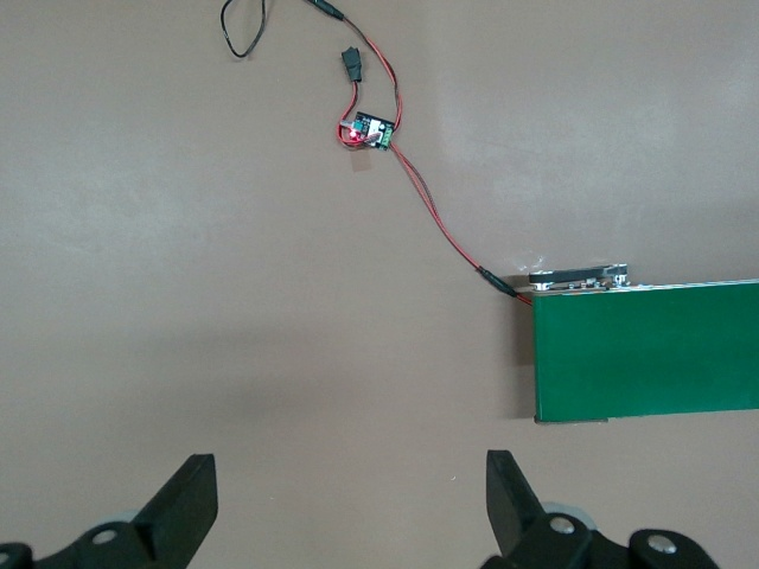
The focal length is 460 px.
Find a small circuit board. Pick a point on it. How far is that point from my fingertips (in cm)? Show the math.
Where the fingertips would meet: pixel (354, 463), depth ≈ 16.4 cm
Small circuit board: pixel (377, 129), depth ≈ 56.0 cm
Forward = object depth − fingertip depth = 56.0 − 16.4 = 39.6 cm
Right of the fingertips ≈ 0.4 cm
Down from the fingertips ≈ -25.7 cm
Distance = √(forward² + right² + down²) = √(39.6² + 0.4² + (-25.7)²) = 47.2 cm
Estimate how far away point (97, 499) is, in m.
0.639
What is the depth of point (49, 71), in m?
0.574
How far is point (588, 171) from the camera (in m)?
0.567
